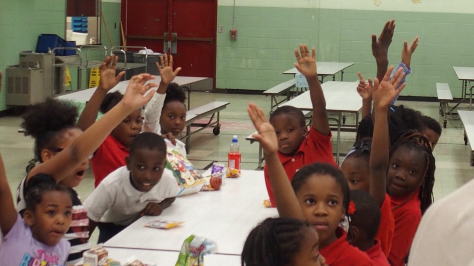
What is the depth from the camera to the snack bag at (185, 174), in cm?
344.1
